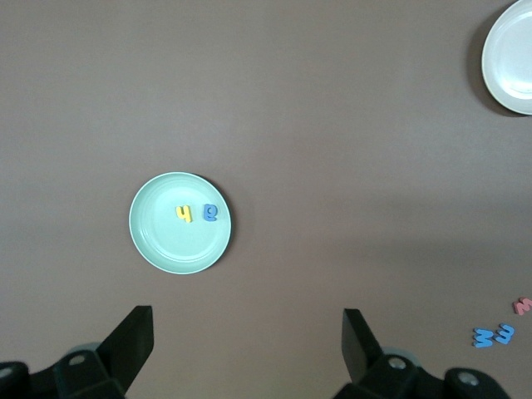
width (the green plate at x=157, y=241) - 7.8 inches
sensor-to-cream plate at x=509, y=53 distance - 22.1 inches
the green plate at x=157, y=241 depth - 25.4 inches
